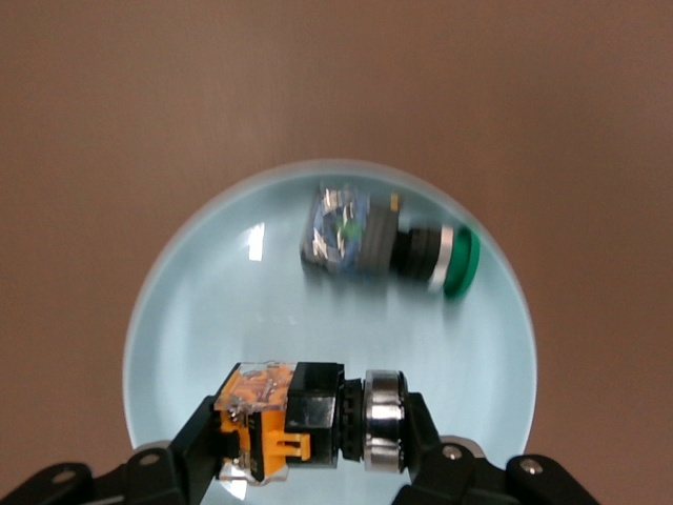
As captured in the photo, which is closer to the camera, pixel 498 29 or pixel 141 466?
pixel 141 466

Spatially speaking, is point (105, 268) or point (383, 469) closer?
point (383, 469)

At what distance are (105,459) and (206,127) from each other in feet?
0.537

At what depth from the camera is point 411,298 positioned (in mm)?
204

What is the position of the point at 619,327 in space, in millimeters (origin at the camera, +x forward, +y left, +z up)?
(216, -150, -38)

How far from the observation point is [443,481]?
0.318ft

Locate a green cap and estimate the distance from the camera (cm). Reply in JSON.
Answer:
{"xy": [463, 263], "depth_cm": 18.6}

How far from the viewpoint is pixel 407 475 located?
18.8 centimetres

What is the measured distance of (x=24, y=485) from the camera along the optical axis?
101mm

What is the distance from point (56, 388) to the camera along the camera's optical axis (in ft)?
0.599

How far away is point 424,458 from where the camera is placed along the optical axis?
113 mm

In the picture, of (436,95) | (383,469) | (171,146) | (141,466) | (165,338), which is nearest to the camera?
(141,466)

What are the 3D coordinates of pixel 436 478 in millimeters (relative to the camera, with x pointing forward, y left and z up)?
(98, -23, -54)

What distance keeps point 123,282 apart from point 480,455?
0.186m

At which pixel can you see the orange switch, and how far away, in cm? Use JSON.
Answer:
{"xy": [304, 422], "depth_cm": 13.1}

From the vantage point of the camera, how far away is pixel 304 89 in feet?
0.720

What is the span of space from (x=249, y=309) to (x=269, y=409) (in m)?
0.071

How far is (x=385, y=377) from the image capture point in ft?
0.475

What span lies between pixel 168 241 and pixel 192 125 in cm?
6.2
